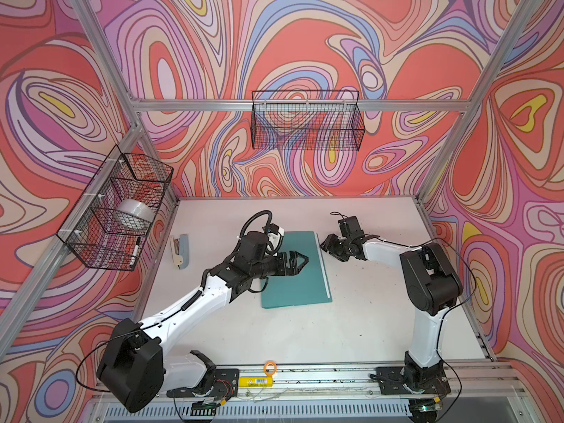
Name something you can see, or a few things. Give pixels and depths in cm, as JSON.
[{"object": "orange ring", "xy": [268, 362], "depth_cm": 77.3}, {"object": "white tape roll", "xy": [141, 209], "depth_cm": 77.2}, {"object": "grey white stapler", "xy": [180, 245], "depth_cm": 102.5}]
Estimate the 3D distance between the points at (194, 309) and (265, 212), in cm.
26.2
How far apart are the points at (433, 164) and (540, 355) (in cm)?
76.8
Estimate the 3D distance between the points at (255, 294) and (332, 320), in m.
0.279
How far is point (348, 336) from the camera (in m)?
0.839
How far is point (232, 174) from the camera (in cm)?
118.1
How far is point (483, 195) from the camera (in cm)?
88.1
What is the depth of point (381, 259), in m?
0.688
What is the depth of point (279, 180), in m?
1.213
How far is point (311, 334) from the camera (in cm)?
84.1
